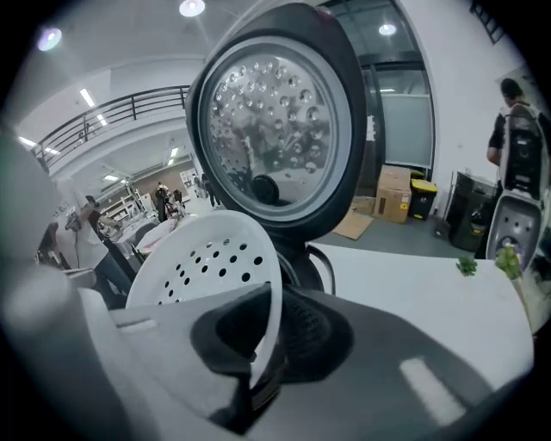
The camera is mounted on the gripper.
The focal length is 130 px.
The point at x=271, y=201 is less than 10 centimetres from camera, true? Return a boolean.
False

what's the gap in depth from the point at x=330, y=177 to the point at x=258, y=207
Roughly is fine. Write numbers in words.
Nine centimetres

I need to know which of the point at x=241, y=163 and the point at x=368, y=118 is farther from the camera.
The point at x=368, y=118

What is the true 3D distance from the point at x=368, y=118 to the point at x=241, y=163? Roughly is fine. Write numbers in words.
Two hundred eighty-four centimetres

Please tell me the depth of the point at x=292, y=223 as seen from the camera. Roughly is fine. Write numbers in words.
Seventeen centimetres

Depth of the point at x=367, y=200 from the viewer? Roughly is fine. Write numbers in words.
Two hundred twenty-six centimetres

